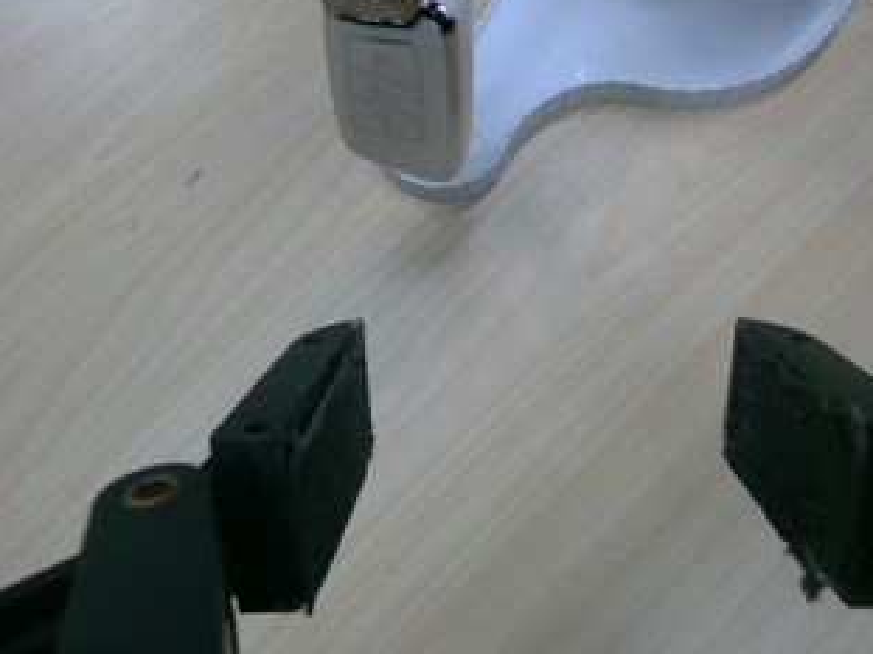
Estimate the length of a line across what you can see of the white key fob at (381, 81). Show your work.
Actual size ≈ 4.3 cm
Edges: (332, 81), (470, 81)
Size in the image = 470 − 332 = 138 px
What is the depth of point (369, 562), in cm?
23.8
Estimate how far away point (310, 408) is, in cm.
7.7
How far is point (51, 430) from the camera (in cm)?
24.9
